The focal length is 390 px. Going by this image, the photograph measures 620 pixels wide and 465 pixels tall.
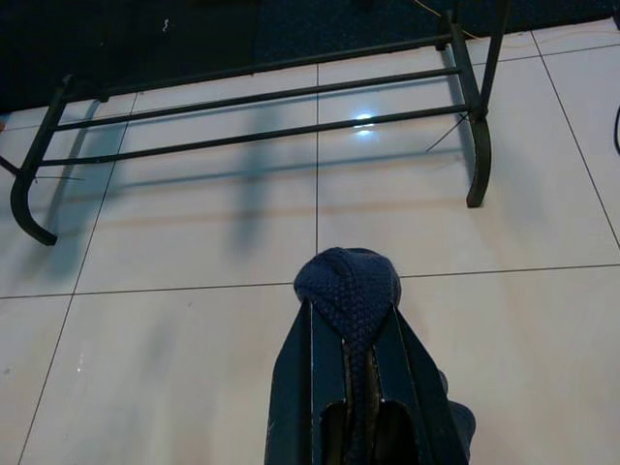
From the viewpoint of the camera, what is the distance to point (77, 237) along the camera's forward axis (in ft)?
3.131

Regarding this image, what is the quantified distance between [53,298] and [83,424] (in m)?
0.301

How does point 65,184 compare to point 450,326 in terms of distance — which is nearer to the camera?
point 450,326

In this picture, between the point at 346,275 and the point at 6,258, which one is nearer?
the point at 346,275

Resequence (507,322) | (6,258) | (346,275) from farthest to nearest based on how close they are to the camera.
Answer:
(6,258) → (507,322) → (346,275)

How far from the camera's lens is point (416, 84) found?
3.243 feet

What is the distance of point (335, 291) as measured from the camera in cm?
8.4

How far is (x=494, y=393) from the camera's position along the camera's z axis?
0.645 metres

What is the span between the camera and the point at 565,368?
64.4 cm

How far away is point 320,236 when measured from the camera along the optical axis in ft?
2.750

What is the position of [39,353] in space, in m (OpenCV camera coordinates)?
(-0.587, 0.269, 0.832)

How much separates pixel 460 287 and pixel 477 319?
65 millimetres

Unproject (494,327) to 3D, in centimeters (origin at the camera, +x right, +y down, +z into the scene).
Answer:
(32.5, 17.8, 69.3)

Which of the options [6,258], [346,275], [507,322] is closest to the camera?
[346,275]

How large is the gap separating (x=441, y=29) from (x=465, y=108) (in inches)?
14.86

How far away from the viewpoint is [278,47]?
3.738 ft

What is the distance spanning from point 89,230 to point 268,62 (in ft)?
2.187

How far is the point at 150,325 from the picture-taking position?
2.677ft

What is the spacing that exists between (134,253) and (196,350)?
0.955 feet

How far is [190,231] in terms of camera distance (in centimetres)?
90.4

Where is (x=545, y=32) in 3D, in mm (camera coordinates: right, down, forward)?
(598, -501, 997)

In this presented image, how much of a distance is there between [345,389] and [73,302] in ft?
3.219

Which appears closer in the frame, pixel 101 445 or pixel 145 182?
pixel 101 445
